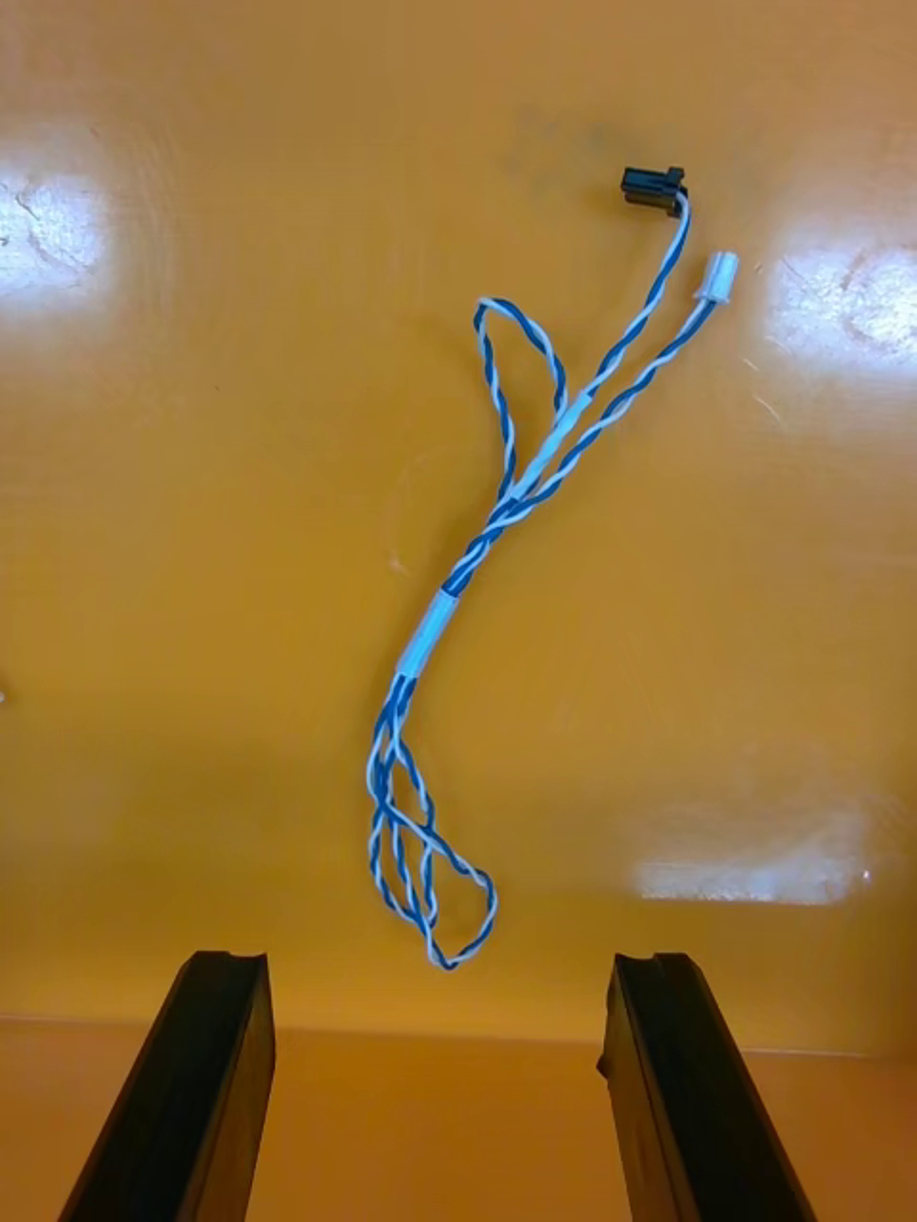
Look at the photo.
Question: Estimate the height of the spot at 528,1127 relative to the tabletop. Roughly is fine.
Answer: 2 centimetres

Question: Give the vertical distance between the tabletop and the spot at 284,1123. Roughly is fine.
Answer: 2 centimetres

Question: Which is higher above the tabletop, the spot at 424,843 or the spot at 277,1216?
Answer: The spot at 277,1216

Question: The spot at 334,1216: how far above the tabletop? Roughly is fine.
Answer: 4 centimetres

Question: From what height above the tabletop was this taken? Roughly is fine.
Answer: 15 centimetres

